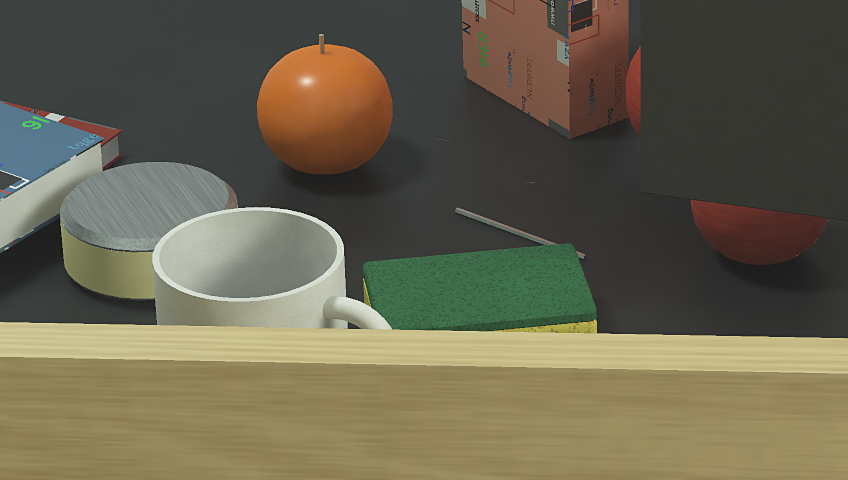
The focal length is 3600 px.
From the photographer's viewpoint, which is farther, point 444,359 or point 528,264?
point 528,264

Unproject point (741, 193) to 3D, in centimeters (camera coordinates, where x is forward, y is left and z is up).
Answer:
(159.5, -14.1, 2.1)

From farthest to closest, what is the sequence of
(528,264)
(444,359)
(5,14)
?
(5,14) → (528,264) → (444,359)

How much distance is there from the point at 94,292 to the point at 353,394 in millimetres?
659

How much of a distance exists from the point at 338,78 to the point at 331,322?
235mm

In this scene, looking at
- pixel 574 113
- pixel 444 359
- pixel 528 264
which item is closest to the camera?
pixel 444 359

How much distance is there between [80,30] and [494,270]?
39.4cm

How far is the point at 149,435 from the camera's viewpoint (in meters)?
1.072

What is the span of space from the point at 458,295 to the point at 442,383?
0.589 meters

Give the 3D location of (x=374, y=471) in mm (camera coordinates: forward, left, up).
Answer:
(1071, 15, -69)

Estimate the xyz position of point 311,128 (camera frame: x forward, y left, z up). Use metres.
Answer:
(1.771, 0.055, 0.055)

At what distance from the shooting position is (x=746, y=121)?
62.09 inches

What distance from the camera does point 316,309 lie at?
61.31 inches

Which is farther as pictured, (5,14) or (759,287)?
(5,14)

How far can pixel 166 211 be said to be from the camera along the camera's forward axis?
1707 millimetres

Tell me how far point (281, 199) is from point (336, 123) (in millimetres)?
49

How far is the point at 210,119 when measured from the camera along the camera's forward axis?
6.121ft

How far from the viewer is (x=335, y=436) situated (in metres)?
1.066

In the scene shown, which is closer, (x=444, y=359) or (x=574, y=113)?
(x=444, y=359)

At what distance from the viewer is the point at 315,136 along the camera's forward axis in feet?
5.816

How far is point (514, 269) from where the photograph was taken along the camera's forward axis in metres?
1.662

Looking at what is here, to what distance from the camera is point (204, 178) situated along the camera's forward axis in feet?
5.691

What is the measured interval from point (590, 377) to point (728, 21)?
20.94 inches
